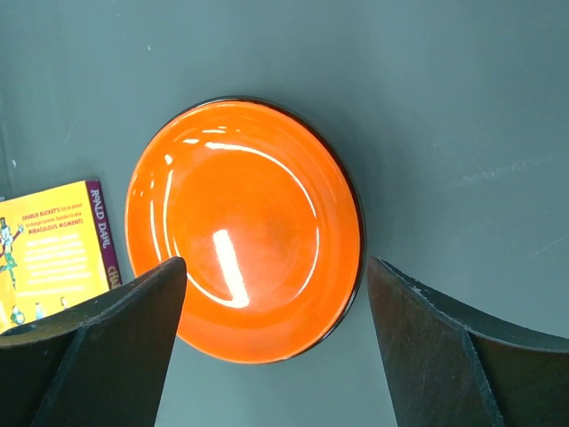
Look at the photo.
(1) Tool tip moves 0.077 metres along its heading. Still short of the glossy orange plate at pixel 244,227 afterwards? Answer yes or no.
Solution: No
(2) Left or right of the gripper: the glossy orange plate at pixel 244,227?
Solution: left
